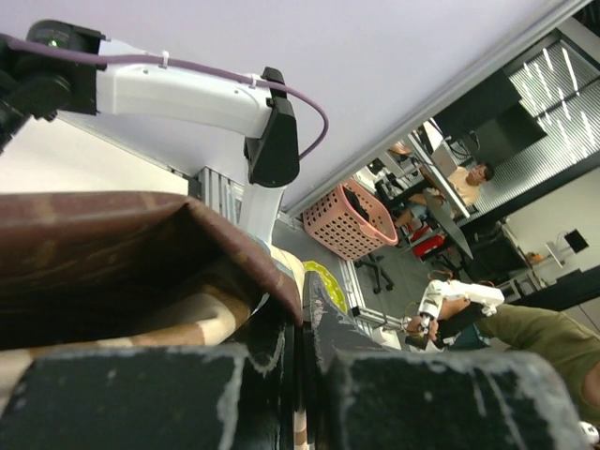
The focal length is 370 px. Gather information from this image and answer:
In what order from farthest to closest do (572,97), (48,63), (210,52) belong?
(572,97)
(210,52)
(48,63)

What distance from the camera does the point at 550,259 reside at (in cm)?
380.2

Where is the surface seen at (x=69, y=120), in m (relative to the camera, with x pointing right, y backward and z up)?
(-0.457, -0.699, 0.201)

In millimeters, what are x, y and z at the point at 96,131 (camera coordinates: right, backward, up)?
(-428, -739, 189)

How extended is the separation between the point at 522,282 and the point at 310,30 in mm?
4488

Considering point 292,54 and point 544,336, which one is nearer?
point 292,54

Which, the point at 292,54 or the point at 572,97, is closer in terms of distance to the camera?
the point at 292,54

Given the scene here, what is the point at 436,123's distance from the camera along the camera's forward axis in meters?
1.02

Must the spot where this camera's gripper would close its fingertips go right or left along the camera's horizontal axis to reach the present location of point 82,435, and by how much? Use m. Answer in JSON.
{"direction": "left", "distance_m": 0.016}

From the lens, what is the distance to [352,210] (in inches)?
40.54

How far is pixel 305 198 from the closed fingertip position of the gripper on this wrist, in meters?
0.92

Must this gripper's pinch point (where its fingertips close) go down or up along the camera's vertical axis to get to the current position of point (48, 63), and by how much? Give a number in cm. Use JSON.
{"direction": "up", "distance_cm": 16.4}

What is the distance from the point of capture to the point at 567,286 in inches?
129.90

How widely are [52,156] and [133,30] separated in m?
0.27

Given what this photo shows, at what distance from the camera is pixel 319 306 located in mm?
96

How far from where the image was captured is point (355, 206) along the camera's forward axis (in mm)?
1121

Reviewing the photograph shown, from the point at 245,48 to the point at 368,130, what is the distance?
1.225 feet

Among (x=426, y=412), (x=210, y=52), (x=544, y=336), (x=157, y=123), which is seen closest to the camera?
(x=426, y=412)

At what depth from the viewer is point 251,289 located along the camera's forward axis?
0.349 feet

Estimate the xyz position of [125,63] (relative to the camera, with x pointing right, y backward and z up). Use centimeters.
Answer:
(-17.9, -35.7, 15.9)

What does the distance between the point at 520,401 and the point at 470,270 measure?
4977 mm

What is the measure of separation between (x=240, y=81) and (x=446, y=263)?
4.62 metres

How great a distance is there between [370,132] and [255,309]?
0.90 meters

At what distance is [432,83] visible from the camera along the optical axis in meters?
0.86

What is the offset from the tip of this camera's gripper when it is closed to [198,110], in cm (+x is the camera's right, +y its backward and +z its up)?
(-11.7, -25.4, 14.5)

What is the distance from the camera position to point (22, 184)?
1.846ft

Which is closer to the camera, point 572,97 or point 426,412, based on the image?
point 426,412
